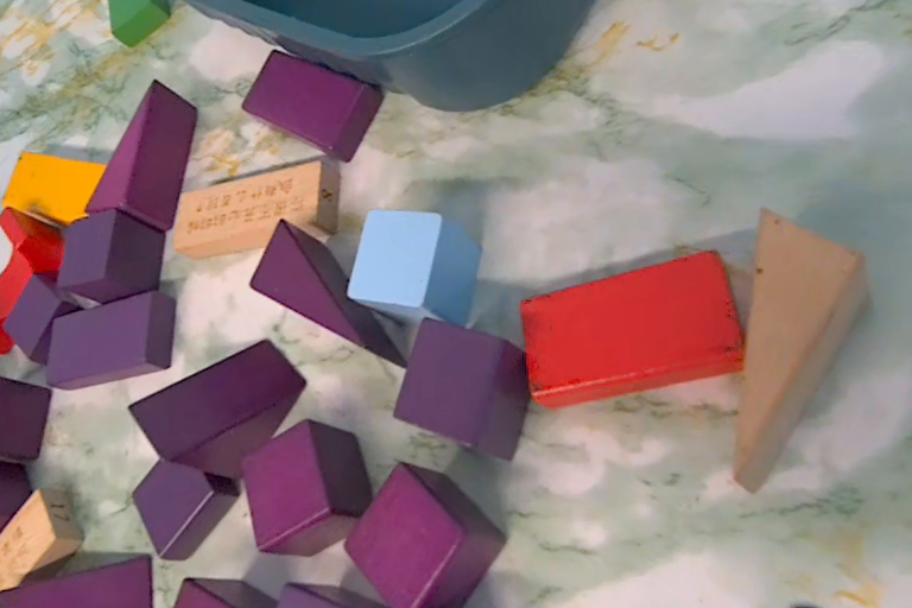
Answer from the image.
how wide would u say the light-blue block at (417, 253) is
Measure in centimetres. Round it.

4

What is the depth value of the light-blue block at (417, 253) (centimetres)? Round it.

26

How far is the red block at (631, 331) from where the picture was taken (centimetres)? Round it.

23

